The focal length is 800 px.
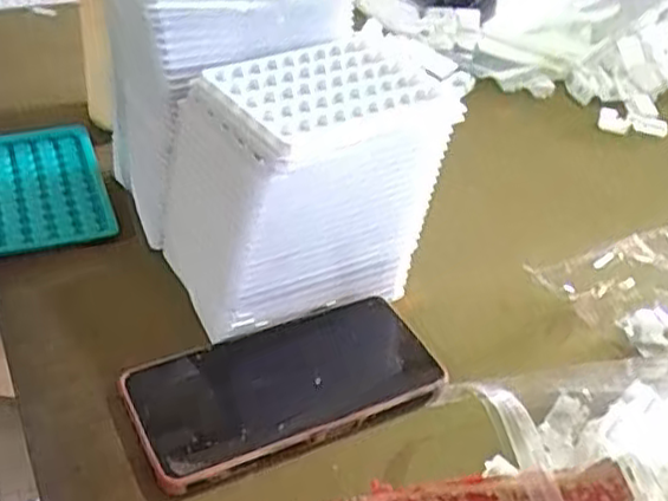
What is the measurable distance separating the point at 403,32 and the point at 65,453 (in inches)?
21.88

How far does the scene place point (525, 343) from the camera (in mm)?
494

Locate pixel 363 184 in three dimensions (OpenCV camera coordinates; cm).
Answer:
(1.6, -3.5, 43.0)

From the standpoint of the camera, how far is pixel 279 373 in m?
0.44

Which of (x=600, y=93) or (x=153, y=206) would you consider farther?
(x=600, y=93)

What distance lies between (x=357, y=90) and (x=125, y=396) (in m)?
0.21

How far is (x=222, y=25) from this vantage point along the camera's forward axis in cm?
44.1

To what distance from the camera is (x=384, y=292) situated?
0.50m

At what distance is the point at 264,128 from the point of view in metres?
0.40

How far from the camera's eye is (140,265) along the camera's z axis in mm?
493

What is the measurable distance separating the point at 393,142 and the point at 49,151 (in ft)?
0.90

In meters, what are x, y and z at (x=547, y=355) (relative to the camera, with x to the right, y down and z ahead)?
(0.129, 0.063, 0.492)

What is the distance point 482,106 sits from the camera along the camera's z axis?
708 mm

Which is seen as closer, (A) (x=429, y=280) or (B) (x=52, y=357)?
(B) (x=52, y=357)

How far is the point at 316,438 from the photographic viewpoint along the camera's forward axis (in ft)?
1.33

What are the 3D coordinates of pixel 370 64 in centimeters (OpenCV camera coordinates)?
(2.1, -10.8, 46.6)

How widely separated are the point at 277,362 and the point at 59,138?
0.25 meters

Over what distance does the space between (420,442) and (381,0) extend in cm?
53.6

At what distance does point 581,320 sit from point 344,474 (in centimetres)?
19.3

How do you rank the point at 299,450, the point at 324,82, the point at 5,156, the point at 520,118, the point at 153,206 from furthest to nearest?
the point at 520,118
the point at 5,156
the point at 153,206
the point at 324,82
the point at 299,450

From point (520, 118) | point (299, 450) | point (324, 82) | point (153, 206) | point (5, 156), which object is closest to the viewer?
point (299, 450)

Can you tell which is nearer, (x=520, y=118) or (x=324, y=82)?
(x=324, y=82)

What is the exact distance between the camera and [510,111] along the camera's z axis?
70.8cm
